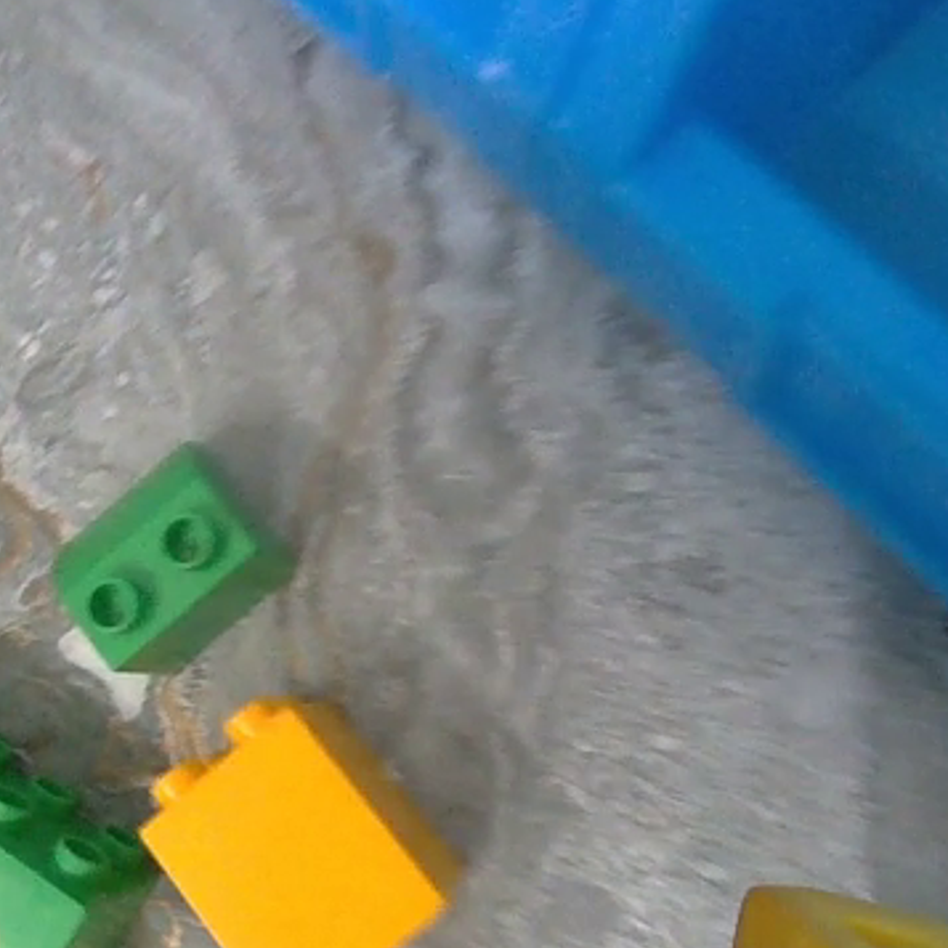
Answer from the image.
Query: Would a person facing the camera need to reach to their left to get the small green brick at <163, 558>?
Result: No
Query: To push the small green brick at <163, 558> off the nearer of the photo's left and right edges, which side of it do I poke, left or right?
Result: Right
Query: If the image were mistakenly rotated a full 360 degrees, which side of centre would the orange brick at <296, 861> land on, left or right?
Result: Left
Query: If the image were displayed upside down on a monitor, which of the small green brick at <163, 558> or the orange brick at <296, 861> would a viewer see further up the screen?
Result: The orange brick
